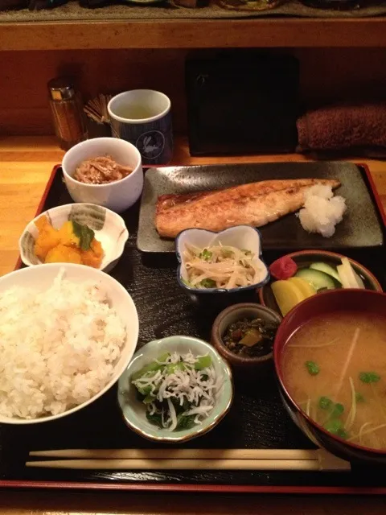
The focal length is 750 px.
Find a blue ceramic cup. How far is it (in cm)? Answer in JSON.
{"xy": [144, 123], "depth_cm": 70.7}
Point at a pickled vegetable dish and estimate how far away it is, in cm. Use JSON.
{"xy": [309, 280], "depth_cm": 60.0}
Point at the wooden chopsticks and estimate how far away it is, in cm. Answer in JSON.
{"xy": [187, 459], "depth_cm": 51.2}
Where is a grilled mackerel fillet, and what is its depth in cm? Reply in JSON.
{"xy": [232, 206], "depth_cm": 67.6}
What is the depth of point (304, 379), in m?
0.50
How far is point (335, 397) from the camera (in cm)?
49.7
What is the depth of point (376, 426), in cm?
48.6
